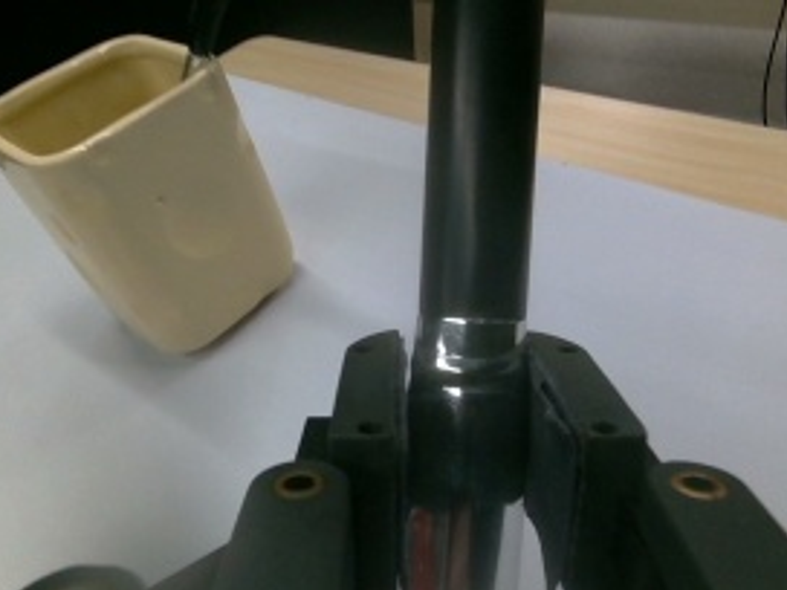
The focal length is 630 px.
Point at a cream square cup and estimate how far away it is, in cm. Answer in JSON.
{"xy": [146, 203], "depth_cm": 23.1}
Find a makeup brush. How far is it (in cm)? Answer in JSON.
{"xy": [481, 174], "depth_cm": 7.5}
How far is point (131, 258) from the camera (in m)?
0.24
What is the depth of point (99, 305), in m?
0.33
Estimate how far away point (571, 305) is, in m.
0.27
